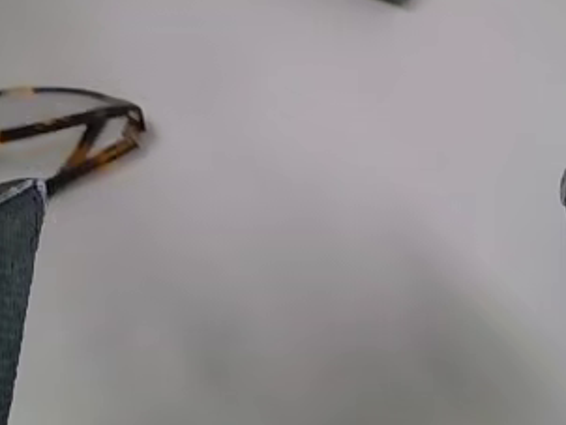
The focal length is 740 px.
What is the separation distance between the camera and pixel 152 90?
239mm

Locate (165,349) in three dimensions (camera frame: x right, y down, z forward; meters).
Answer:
(-0.029, 0.034, 0.186)

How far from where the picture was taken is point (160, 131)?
9.05 inches

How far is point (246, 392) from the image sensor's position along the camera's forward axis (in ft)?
0.607

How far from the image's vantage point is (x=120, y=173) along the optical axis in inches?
8.50

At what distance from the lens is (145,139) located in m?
0.226

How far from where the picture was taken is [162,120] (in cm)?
23.3

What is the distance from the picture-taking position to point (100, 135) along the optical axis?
22.1 centimetres

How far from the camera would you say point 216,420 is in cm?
17.9

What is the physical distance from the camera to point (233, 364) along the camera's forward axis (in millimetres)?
189

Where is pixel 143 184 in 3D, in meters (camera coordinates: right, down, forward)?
(-0.041, -0.008, 0.216)
